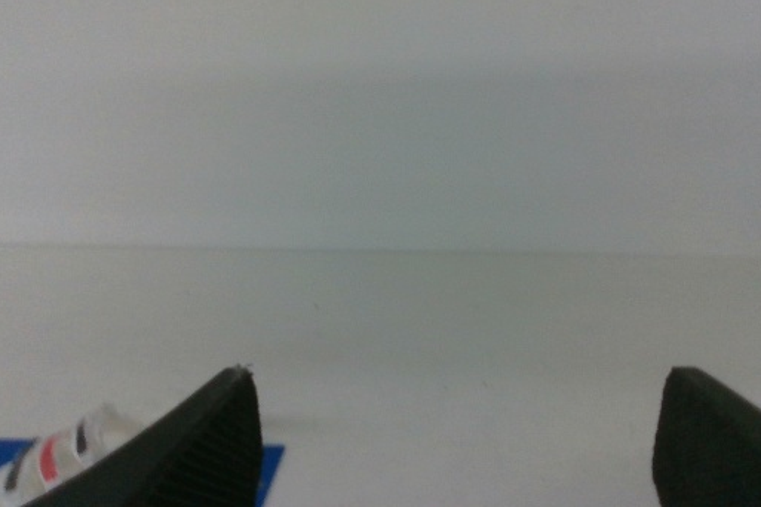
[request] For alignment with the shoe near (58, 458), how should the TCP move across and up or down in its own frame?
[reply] left 22.1 cm / down 18.7 cm
